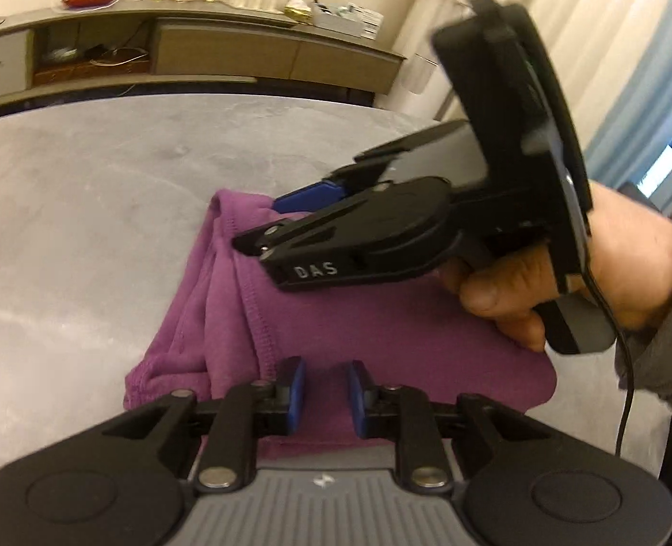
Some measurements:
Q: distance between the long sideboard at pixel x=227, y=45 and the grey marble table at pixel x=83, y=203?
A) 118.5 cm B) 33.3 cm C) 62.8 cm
A
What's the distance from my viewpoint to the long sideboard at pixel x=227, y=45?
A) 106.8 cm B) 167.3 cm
A
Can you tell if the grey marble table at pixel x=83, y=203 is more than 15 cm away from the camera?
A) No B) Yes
B
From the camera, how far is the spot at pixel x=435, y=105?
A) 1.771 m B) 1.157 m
A
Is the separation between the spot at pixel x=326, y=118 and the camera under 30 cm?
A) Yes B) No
B
